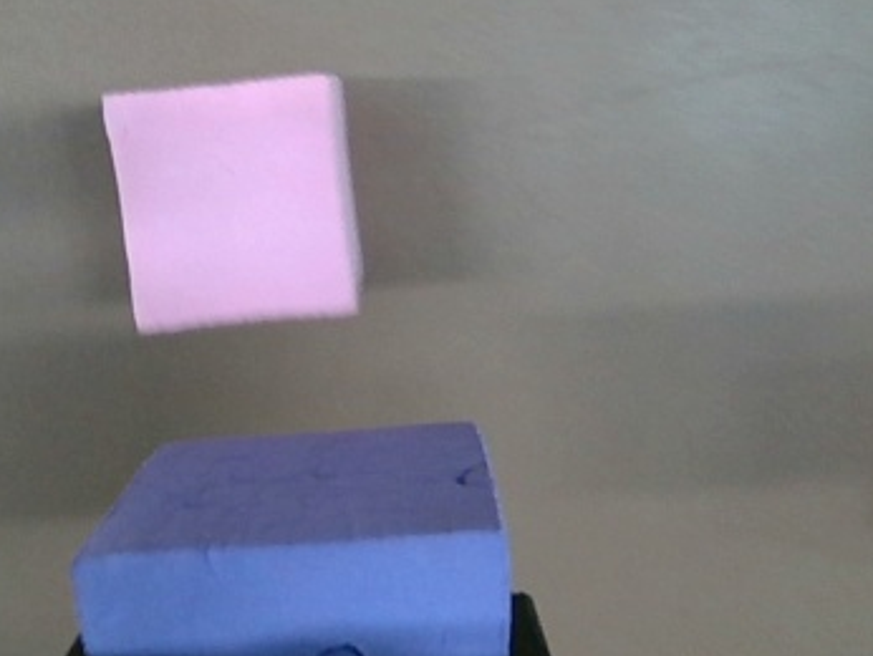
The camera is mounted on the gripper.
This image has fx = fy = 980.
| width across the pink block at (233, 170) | 6 cm |
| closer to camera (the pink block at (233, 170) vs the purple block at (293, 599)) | the purple block |
